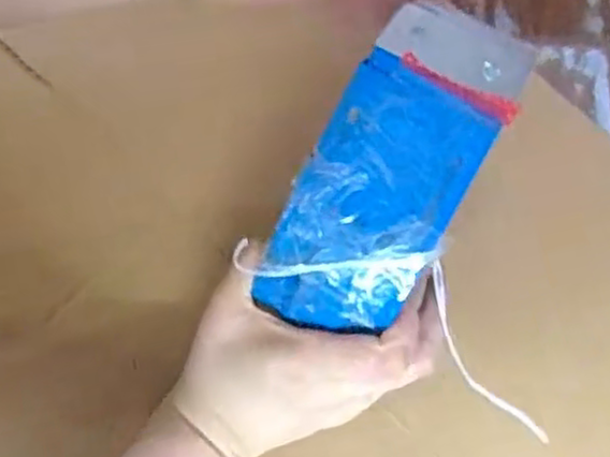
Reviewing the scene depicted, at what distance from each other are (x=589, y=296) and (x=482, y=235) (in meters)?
0.068

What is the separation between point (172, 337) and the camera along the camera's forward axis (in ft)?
1.357

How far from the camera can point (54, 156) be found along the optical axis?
1.452 feet

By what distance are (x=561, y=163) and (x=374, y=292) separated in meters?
0.164

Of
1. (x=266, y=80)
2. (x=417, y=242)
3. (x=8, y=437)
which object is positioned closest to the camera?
(x=417, y=242)

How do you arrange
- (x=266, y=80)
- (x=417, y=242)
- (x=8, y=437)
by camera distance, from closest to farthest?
(x=417, y=242) → (x=8, y=437) → (x=266, y=80)

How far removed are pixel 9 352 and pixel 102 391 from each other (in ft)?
0.187

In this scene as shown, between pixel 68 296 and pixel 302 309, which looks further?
pixel 68 296

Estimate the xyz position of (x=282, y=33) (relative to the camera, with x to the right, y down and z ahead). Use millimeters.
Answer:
(-13, -113, 443)

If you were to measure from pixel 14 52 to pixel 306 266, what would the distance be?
23.2 cm

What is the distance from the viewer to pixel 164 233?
0.435 metres

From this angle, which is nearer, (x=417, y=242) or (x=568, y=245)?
(x=417, y=242)

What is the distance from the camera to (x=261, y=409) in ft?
1.175

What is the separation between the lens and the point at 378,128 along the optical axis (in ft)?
1.062

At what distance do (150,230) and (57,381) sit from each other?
9.5 cm

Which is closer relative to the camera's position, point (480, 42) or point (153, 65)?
point (480, 42)

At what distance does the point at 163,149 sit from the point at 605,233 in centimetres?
25.4

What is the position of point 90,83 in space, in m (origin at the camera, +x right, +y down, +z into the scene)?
(-0.126, -0.085, 0.446)

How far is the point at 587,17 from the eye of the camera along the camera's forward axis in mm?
972

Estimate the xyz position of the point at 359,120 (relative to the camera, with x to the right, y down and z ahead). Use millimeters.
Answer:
(23, -46, 325)

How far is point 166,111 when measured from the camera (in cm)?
44.7

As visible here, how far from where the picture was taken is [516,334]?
1.370 ft

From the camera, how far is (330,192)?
326 millimetres
